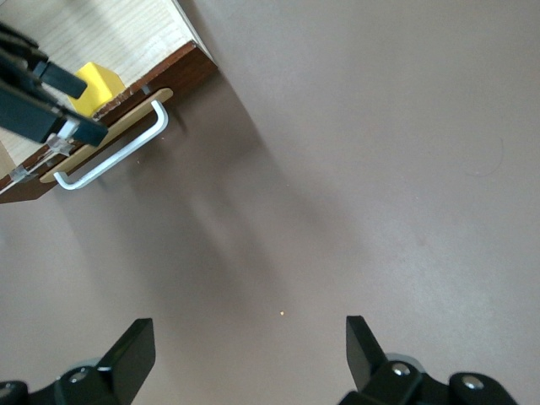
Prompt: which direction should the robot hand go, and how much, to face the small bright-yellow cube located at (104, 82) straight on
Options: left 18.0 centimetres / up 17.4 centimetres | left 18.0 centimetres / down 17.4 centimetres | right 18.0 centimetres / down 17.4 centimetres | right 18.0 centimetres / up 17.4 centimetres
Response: left 18.0 centimetres / up 17.4 centimetres

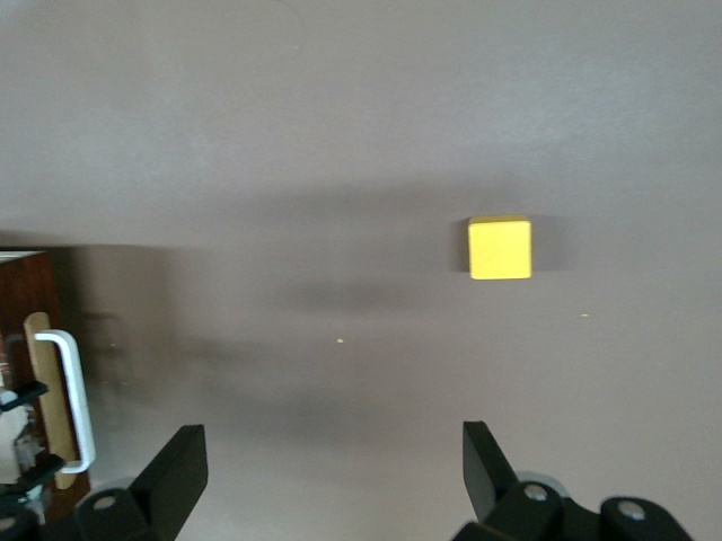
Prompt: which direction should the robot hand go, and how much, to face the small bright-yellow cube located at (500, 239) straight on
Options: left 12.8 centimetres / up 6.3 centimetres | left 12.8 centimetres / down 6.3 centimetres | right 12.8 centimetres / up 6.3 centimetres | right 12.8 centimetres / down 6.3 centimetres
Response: right 12.8 centimetres / up 6.3 centimetres

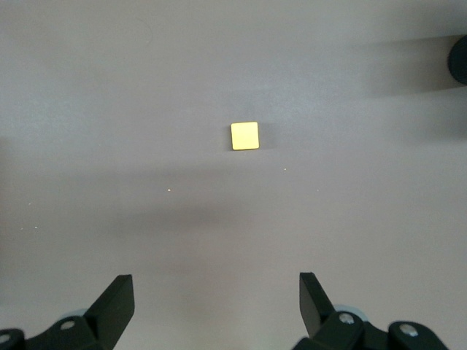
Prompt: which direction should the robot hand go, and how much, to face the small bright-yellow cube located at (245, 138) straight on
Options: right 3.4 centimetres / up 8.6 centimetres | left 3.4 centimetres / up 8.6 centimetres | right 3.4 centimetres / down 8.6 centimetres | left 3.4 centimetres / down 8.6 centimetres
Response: right 3.4 centimetres / up 8.6 centimetres

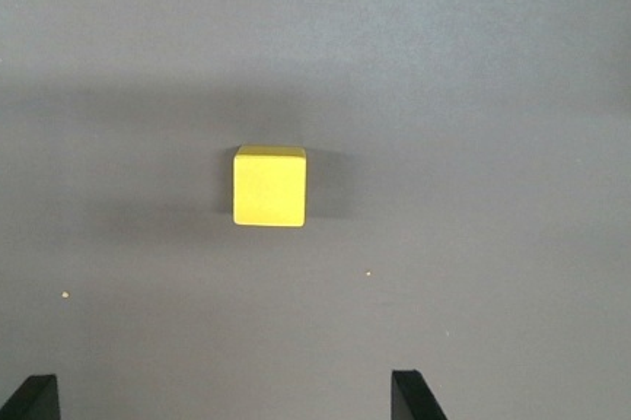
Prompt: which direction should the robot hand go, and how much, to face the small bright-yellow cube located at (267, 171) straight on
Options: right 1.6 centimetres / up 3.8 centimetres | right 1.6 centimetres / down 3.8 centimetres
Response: right 1.6 centimetres / up 3.8 centimetres

